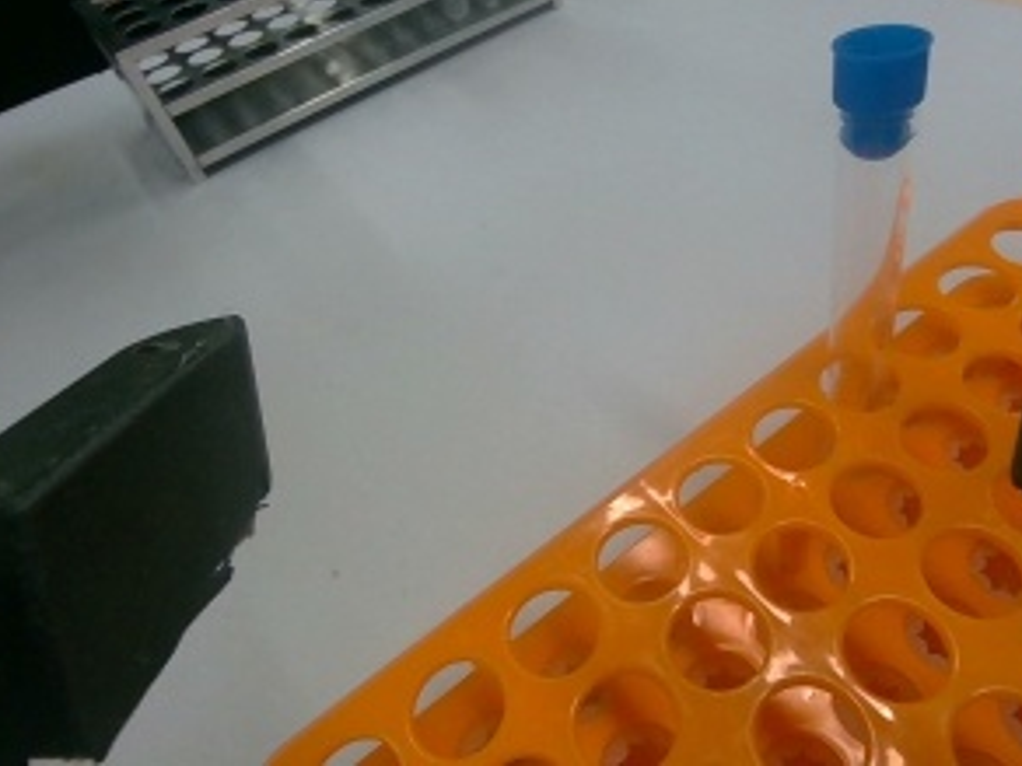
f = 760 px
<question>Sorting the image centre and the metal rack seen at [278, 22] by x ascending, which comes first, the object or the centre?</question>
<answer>the object</answer>
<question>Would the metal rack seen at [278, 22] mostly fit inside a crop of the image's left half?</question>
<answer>yes</answer>
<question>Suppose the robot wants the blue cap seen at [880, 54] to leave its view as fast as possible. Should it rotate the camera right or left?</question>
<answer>left</answer>
